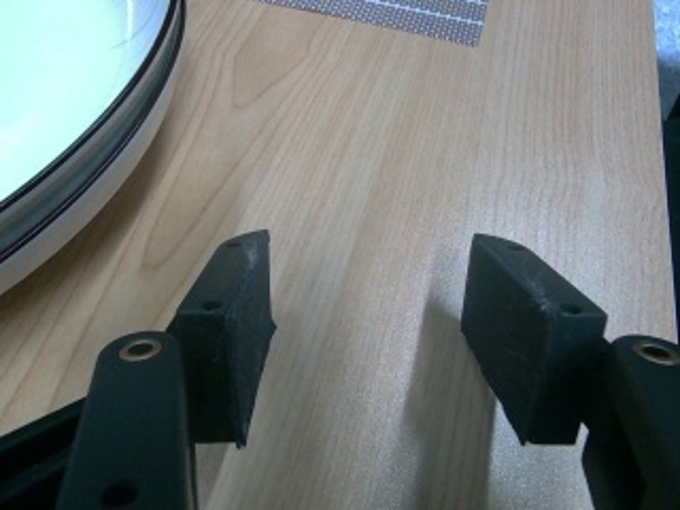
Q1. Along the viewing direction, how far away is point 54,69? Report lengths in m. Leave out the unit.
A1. 0.129

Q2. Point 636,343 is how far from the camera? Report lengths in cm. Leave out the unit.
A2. 6.9

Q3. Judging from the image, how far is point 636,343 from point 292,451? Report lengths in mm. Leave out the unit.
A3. 65

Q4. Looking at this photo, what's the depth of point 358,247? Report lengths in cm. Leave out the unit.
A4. 11.8

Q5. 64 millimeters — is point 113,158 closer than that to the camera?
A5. no

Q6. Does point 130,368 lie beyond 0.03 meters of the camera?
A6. yes

